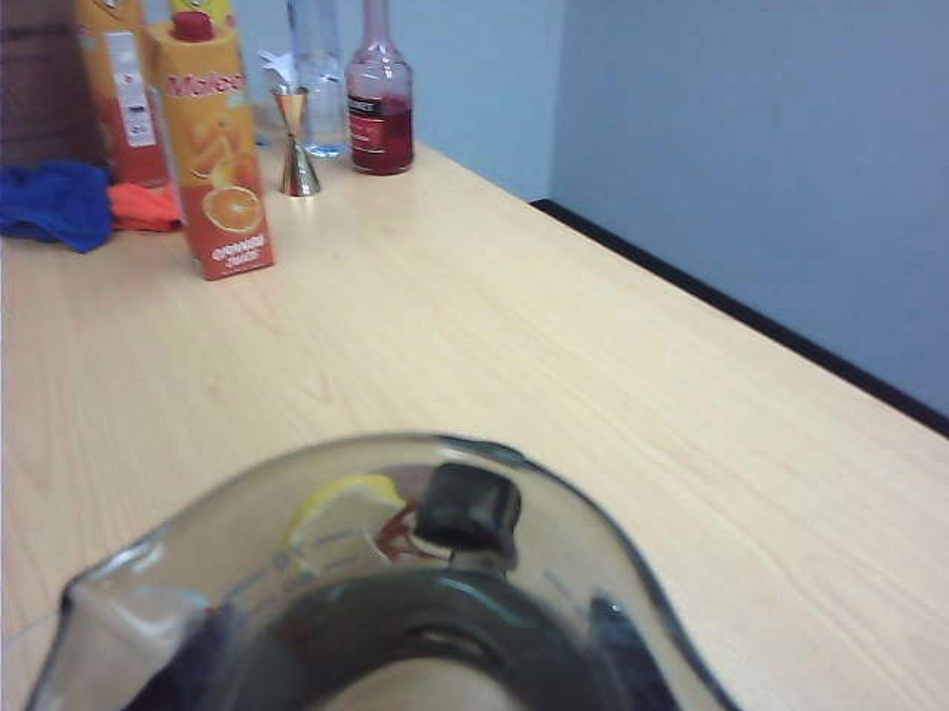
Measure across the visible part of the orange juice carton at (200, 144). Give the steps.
Real span ~ 7.7 cm
Opposite edges: (167, 151), (254, 134)
Span in pixels = sqrt((254 - 167)**2 + (151 - 134)**2) = 89 px
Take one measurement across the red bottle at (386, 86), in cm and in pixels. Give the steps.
Real span ~ 8.2 cm
Opposite edges: (347, 88), (411, 86)
Span in pixels = sqrt((411 - 347)**2 + (88 - 86)**2) = 64 px
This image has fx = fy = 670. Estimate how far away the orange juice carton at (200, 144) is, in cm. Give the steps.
Distance = focal length * real span / span in pixels = 670 * 7.7 / 89 = 58.0 cm
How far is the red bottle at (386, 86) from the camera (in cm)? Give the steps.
Distance = focal length * real span / span in pixels = 670 * 8.2 / 64 = 85.8 cm
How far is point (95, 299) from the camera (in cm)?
64.7
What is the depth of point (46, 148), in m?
0.857
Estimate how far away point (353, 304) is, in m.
0.656
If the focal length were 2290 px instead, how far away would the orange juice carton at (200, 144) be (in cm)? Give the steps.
Distance = focal length * real span / span in pixels = 2290 * 7.7 / 89 = 198.1 cm
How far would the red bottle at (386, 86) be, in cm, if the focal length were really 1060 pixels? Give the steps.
Distance = focal length * real span / span in pixels = 1060 * 8.2 / 64 = 135.8 cm
